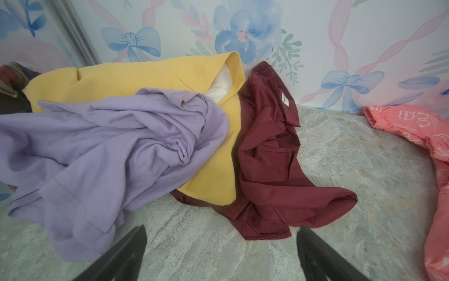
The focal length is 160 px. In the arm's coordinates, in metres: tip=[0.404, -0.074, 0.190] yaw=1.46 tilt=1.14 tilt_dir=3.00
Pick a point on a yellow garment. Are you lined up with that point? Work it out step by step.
Yellow garment: pixel (91, 83)
Where the gripper would land if lowered straight down: (210, 260)
Error right in the picture ≈ -0.195 m
Error up in the picture ≈ 0.201 m
Picture right, in the arm's axes = (cos(yaw), sin(yaw)) = (cos(1.46), sin(1.46)) = (0.111, 0.994)
Picture up, in the arm's axes = (-sin(yaw), cos(yaw)) = (-0.994, 0.111)
Move = error right · picture right + error up · picture up = -0.195 · (0.111, 0.994) + 0.201 · (-0.994, 0.111) = (-0.221, -0.172) m
Goal = tip + move = (0.404, -0.074) + (-0.221, -0.172) = (0.183, -0.246) m
Length of the move = √((-0.221)² + (-0.172)²) = 0.280 m
Lined up (within 0.02 m)? 0.280 ≥ 0.02, so no
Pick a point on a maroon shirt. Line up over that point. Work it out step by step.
Maroon shirt: pixel (279, 200)
Where the gripper would land if lowered straight down: (210, 260)
Error right in the picture ≈ 0.099 m
Error up in the picture ≈ 0.065 m
Picture right, in the arm's axes = (cos(yaw), sin(yaw)) = (cos(1.46), sin(1.46)) = (0.111, 0.994)
Picture up, in the arm's axes = (-sin(yaw), cos(yaw)) = (-0.994, 0.111)
Move = error right · picture right + error up · picture up = 0.099 · (0.111, 0.994) + 0.065 · (-0.994, 0.111) = (-0.054, 0.106) m
Goal = tip + move = (0.404, -0.074) + (-0.054, 0.106) = (0.350, 0.032) m
Length of the move = √((-0.054)² + 0.106²) = 0.119 m
Lined up before the move (within 0.02 m)? 0.119 ≥ 0.02, so no
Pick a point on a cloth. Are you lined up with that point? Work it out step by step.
Cloth: pixel (92, 158)
Where the gripper would land if lowered straight down: (210, 260)
Error right in the picture ≈ -0.167 m
Error up in the picture ≈ 0.100 m
Picture right, in the arm's axes = (cos(yaw), sin(yaw)) = (cos(1.46), sin(1.46)) = (0.111, 0.994)
Picture up, in the arm's axes = (-sin(yaw), cos(yaw)) = (-0.994, 0.111)
Move = error right · picture right + error up · picture up = -0.167 · (0.111, 0.994) + 0.100 · (-0.994, 0.111) = (-0.118, -0.155) m
Goal = tip + move = (0.404, -0.074) + (-0.118, -0.155) = (0.286, -0.229) m
Length of the move = √((-0.118)² + (-0.155)²) = 0.195 m
Lined up (within 0.02 m)? 0.195 ≥ 0.02, so no
